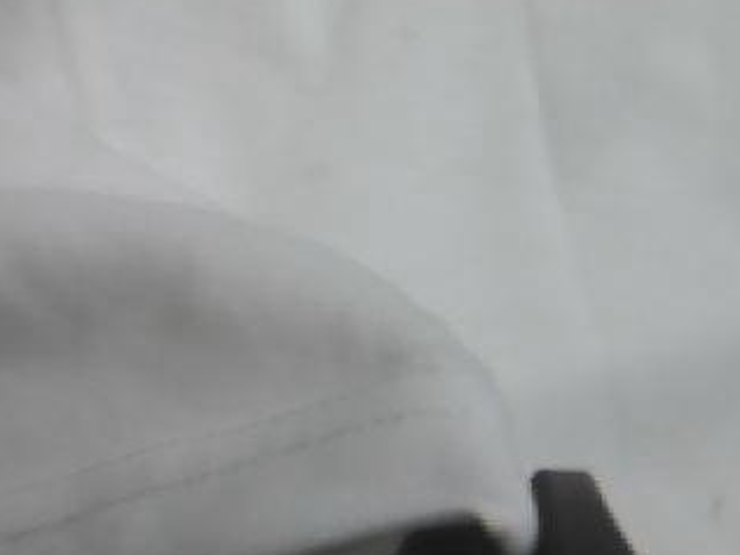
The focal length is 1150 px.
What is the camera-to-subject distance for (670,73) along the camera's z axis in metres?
0.240

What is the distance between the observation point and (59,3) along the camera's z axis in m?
0.219

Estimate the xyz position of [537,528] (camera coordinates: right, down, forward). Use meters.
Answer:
(0.015, 0.022, 0.101)

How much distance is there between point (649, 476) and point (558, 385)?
0.026m

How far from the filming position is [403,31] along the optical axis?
23.0 centimetres

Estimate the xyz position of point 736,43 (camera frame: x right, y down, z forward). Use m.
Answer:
(0.080, -0.051, 0.246)

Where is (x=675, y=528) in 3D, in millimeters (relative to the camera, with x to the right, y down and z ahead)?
(59, 49, 221)

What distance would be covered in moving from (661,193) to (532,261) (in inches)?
1.26

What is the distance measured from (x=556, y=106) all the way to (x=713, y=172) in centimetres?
3.7

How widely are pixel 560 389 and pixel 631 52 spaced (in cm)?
7.4

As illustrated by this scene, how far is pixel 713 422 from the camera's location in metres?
0.225

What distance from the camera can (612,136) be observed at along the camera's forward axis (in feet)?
0.763

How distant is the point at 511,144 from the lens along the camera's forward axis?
0.227 m

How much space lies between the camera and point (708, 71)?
24.2 centimetres

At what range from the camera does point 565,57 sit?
0.772 feet

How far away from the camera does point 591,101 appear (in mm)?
234
